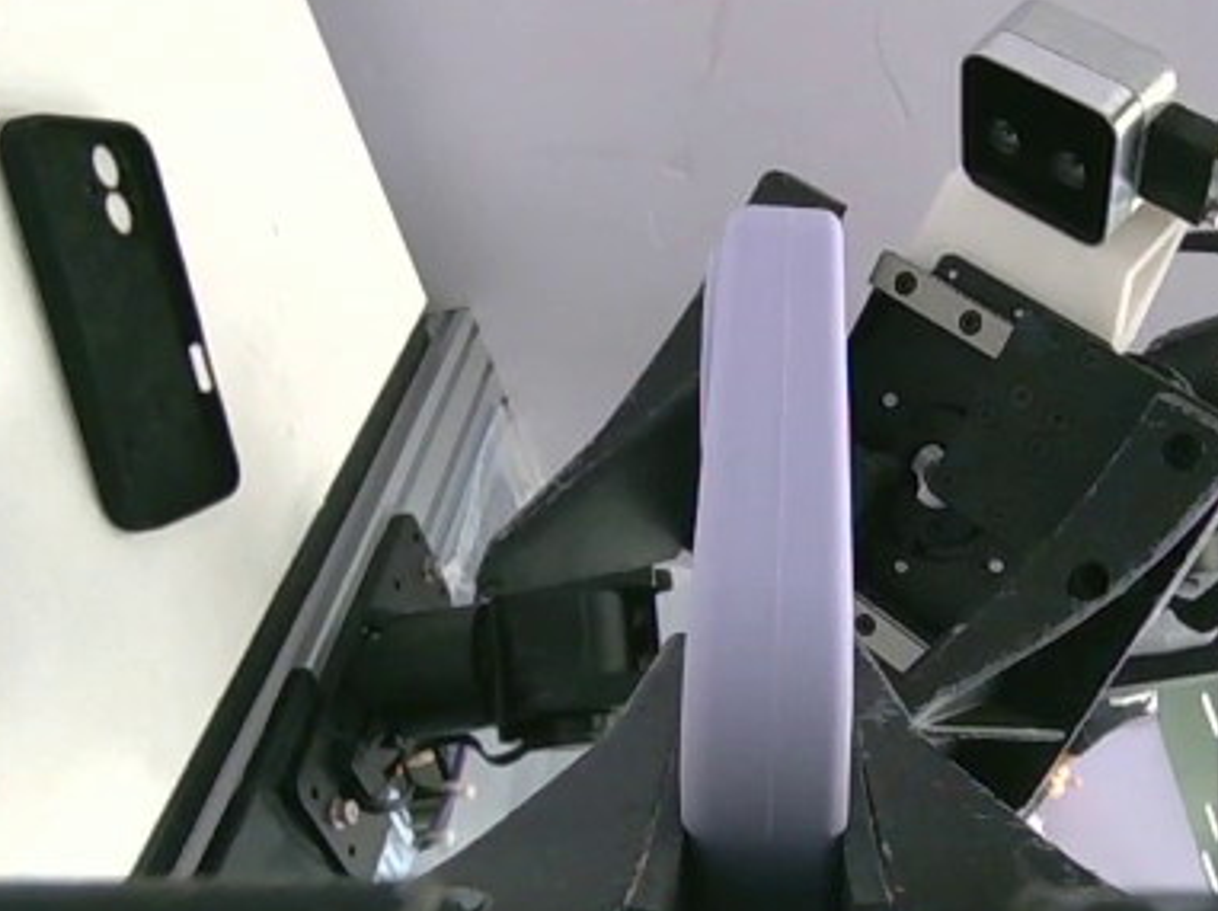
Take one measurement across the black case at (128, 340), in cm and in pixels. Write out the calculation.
Real size ≈ 14.8 cm
Edges: (65, 118), (178, 515)
Size in the image = √((178 - 65)² + (515 - 118)²) = 413 px
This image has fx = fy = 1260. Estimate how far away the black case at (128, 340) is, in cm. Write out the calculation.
Depth = focal length × real size / size in the image = 1260 × 14.8 / 413 = 45.2 cm
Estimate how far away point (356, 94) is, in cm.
74.6
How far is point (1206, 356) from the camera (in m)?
0.336
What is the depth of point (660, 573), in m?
0.592
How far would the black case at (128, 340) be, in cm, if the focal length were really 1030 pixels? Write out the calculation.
Depth = focal length × real size / size in the image = 1030 × 14.8 / 413 = 36.9 cm
